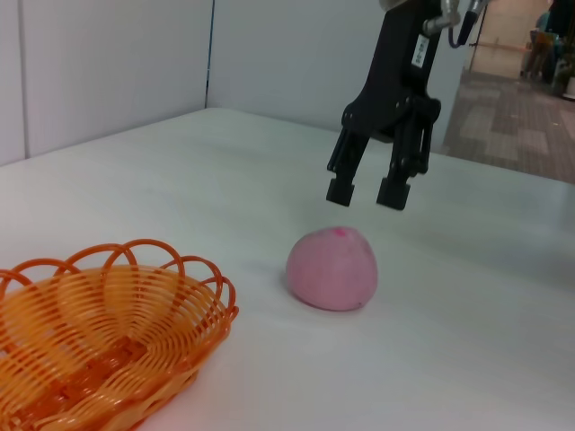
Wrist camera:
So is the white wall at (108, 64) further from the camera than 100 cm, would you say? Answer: Nope
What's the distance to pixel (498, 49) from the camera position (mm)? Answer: 3827 mm
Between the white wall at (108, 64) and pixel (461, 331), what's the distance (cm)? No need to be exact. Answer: 47 cm
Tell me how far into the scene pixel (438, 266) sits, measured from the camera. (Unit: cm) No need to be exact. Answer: 44 cm
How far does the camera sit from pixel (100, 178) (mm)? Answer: 528 mm
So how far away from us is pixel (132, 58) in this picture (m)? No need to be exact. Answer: 0.66 m
